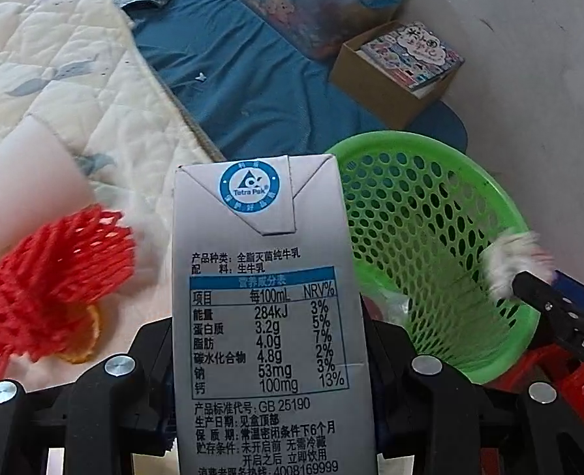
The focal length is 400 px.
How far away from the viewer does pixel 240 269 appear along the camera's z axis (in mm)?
89

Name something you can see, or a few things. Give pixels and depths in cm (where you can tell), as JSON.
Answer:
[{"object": "grey milk carton", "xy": [264, 256], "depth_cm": 9.0}, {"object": "green mesh basket", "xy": [427, 243]}, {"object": "red foam net", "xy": [49, 282]}, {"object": "white paper cup", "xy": [23, 184], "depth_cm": 18.9}]

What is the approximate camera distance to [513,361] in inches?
12.22

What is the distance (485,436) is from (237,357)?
57mm

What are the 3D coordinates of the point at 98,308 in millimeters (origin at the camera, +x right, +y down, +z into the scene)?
(-105, 42, 202)

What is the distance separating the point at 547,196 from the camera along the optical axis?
2.778ft

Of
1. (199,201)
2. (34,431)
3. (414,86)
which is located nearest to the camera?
(34,431)

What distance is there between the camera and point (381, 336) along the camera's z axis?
9.7 cm

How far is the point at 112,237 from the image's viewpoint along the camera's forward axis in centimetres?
20.0

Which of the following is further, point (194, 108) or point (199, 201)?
point (194, 108)

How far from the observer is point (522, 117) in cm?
81.2

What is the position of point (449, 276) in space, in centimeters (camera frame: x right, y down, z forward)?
(20.6, 5.5, 49.8)

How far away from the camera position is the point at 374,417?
0.082 m

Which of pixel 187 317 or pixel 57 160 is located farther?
pixel 57 160

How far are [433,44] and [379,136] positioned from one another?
0.651 m

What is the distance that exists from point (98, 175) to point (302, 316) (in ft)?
0.778

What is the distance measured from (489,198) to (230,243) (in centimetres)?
41.4

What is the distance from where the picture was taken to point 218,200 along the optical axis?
0.095 meters
